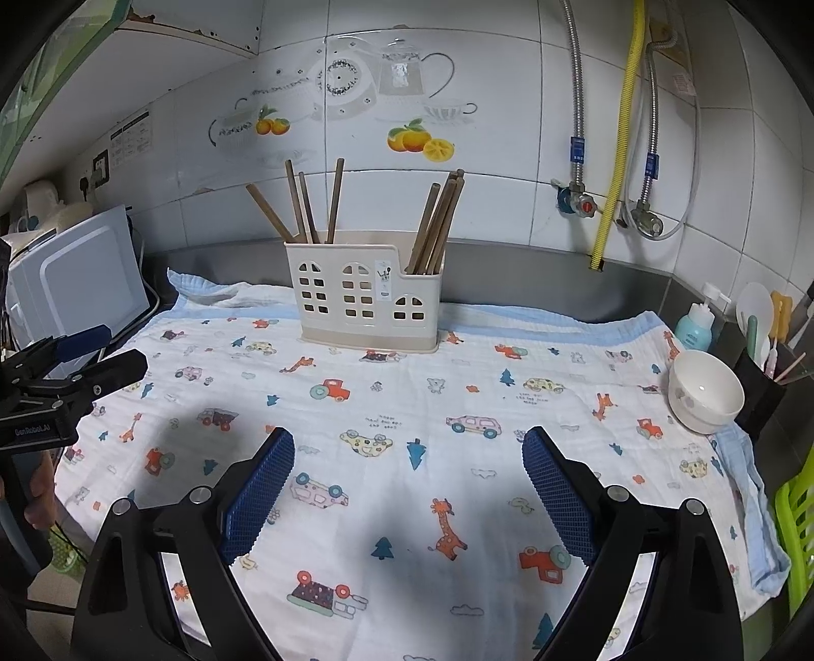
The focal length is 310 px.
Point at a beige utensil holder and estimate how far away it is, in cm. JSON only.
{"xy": [364, 292], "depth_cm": 36.7}
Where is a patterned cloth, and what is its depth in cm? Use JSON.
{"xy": [407, 407], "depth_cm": 32.4}
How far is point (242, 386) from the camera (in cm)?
34.3
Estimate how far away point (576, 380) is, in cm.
35.7
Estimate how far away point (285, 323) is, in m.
0.469
